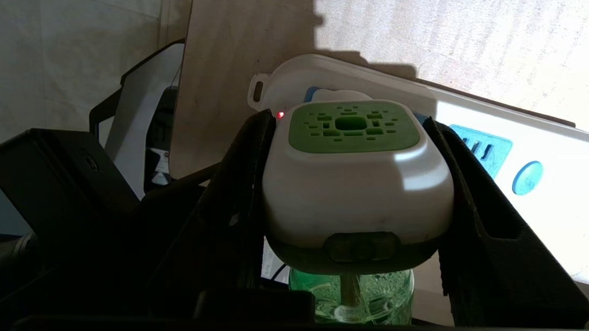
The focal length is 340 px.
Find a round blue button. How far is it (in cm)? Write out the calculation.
Position in the image: (528, 176)
Opposite edges: (513, 192), (541, 164)
Size in the image = √((541 - 513)² + (192 - 164)²) = 40 px
Actual size ≈ 2.0 cm
Distance from the camera = focal length · actual size / size in the image = 340 · 2.0 / 40 = 17.0 cm
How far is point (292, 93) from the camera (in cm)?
15.6
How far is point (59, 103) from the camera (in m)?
1.079
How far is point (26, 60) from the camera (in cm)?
101.8
